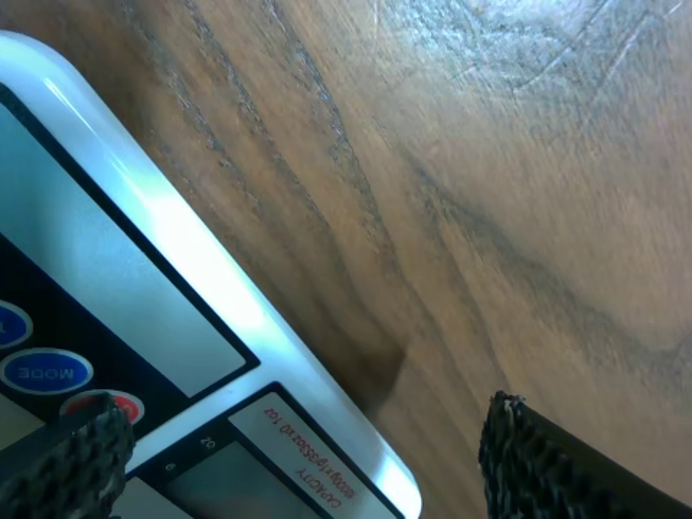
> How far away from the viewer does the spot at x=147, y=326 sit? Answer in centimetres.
8.4 centimetres
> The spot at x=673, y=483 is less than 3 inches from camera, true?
Nope
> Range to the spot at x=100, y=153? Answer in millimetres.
70 millimetres
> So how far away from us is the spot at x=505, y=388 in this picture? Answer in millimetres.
134 millimetres
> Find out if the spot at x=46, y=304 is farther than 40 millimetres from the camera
Yep
